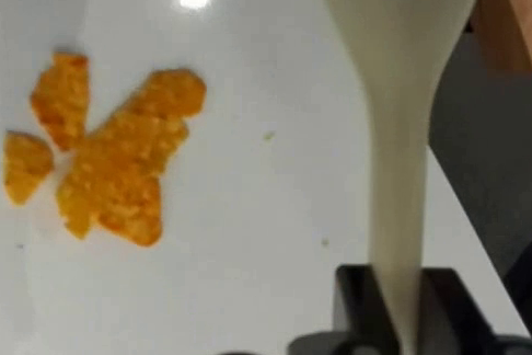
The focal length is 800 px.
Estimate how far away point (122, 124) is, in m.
0.220
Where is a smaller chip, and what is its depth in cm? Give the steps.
Pixel: (25, 149)
Edges: (28, 135), (28, 199)
Apparent size = 199 - 135 = 64 px
Actual size ≈ 1.7 cm
Distance = focal length × actual size / apparent size = 800 × 1.7 / 64 = 21.2 cm
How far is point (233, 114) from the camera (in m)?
0.243
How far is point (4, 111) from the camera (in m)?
0.204
